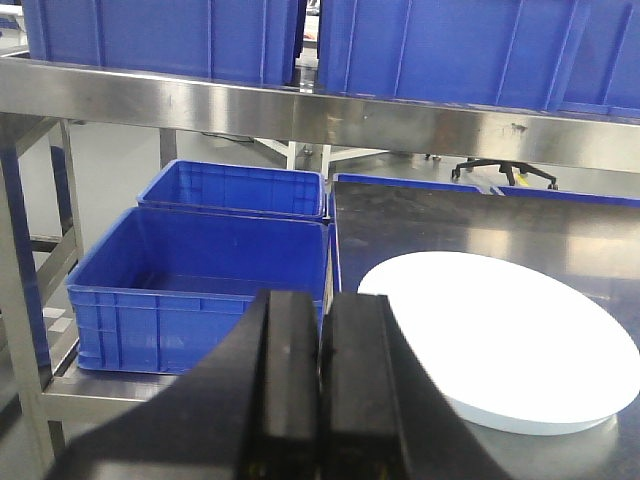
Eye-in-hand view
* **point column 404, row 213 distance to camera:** 0.56 meters.
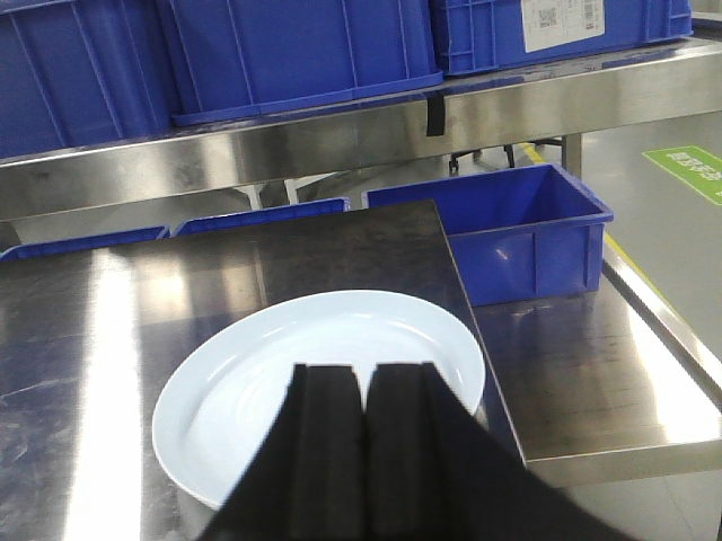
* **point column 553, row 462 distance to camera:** 0.77 meters.
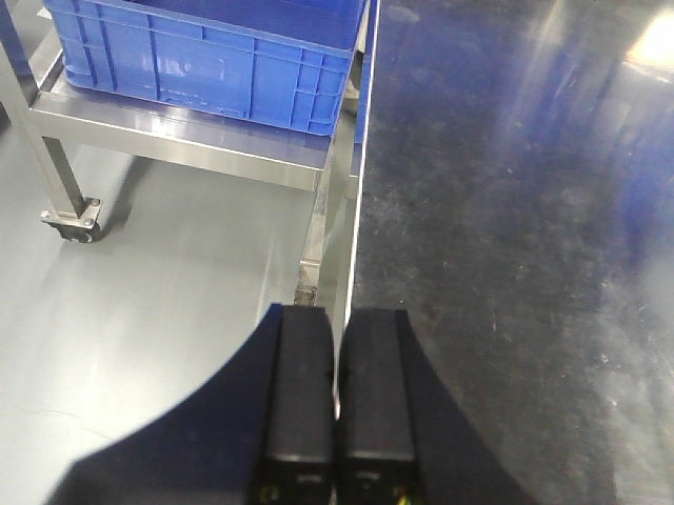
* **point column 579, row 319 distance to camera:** 0.27 meters.
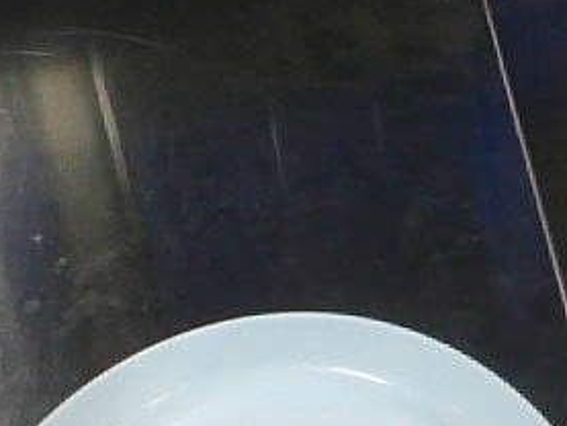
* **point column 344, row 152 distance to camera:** 0.38 meters.
